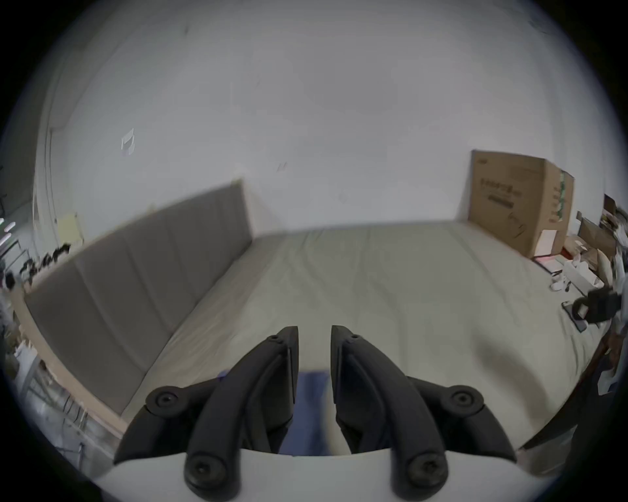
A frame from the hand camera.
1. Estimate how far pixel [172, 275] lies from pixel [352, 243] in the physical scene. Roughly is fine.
79 cm
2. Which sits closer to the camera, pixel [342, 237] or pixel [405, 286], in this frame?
pixel [405, 286]
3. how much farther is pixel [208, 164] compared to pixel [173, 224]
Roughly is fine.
50 cm
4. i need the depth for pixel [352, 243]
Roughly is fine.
92 cm
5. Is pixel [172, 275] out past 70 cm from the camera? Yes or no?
no
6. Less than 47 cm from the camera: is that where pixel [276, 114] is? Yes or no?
no
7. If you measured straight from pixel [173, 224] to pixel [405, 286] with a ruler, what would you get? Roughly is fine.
78 cm
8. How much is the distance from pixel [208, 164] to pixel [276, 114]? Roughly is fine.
54 cm
